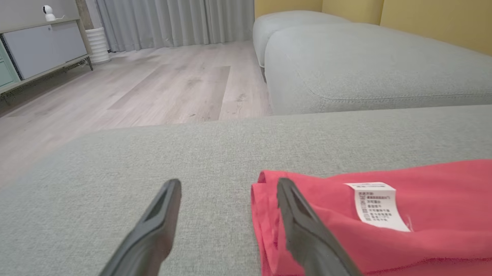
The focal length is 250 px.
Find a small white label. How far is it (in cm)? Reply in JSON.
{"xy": [377, 211], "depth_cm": 15.0}
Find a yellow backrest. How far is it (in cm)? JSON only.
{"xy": [482, 11], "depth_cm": 69.4}
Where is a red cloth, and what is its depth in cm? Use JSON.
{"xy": [459, 273], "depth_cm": 13.0}
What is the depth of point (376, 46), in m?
0.705
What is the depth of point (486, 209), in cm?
15.3
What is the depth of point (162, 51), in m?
3.086
